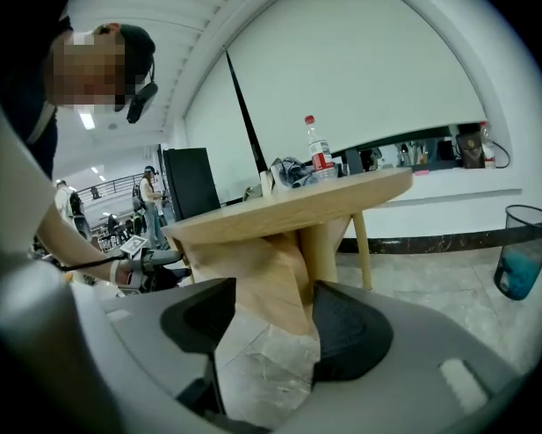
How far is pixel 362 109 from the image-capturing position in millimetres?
562

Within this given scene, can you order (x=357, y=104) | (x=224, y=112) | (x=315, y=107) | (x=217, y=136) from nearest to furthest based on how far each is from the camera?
(x=357, y=104)
(x=315, y=107)
(x=224, y=112)
(x=217, y=136)

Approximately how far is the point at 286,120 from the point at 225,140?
90.4cm

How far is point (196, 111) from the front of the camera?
1790 mm

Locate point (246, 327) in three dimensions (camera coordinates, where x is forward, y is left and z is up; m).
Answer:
(0.424, 0.097, -0.428)

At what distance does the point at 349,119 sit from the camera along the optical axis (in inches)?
25.32

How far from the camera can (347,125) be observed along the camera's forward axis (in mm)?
665

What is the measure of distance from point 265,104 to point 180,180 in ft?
3.33

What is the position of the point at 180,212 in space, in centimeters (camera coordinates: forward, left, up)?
(95.7, 73.4, 3.8)

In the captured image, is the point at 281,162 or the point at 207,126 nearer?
the point at 281,162

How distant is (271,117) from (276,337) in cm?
145.5

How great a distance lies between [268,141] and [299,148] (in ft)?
1.16

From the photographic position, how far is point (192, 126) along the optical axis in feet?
6.60

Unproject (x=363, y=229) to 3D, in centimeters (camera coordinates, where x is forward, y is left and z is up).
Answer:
(35.5, -28.2, -4.0)

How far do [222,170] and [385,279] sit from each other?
1.93m

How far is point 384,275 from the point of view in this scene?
0.45 m

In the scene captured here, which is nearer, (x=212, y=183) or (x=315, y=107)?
(x=315, y=107)

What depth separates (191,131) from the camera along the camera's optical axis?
2079mm

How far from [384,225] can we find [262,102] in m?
1.38

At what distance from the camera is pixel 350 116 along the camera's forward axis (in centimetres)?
62.9

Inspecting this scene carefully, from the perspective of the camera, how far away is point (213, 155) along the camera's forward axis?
1747 mm

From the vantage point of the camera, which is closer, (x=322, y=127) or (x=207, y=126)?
(x=322, y=127)

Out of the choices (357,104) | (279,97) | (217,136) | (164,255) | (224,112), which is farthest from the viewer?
(217,136)
